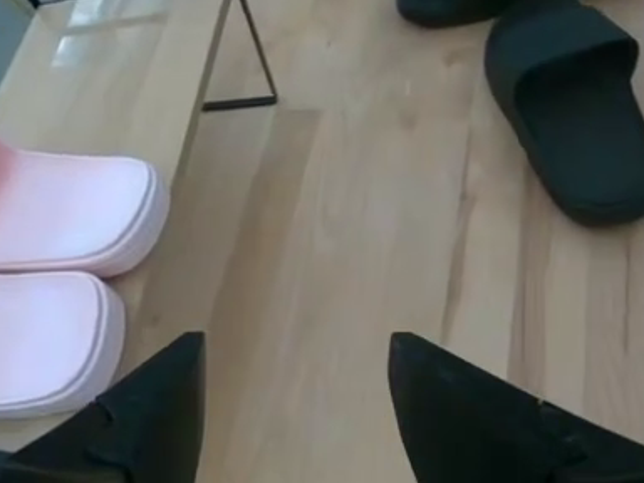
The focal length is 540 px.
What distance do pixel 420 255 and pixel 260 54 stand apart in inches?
11.46

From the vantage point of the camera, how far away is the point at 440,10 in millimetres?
564

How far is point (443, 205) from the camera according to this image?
473 mm

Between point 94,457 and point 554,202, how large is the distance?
0.440m

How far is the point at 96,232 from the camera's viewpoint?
30.8 cm

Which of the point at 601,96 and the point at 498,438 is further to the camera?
the point at 601,96

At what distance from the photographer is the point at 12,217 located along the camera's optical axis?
326 mm

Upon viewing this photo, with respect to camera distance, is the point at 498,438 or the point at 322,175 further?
the point at 322,175

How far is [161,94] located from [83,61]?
10.1 cm

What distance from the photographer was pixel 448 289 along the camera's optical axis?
1.425ft

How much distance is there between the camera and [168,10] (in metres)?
0.450

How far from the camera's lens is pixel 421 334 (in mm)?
419

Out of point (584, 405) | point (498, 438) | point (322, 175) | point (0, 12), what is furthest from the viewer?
point (0, 12)

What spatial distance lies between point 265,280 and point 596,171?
269 millimetres

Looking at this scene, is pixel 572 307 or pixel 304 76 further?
pixel 304 76

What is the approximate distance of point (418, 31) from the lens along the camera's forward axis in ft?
1.914

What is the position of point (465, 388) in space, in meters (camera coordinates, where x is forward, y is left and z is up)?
(0.082, -0.021, -0.022)

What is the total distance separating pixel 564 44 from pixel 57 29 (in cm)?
43.1

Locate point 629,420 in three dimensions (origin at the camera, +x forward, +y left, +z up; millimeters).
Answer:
(366, -195, -115)

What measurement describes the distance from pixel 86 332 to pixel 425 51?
0.440m

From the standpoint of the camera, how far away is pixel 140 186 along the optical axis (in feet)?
1.047

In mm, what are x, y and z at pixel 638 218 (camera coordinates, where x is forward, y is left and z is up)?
(434, -232, 16)

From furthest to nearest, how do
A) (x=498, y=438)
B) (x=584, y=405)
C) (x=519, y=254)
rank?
(x=519, y=254)
(x=584, y=405)
(x=498, y=438)
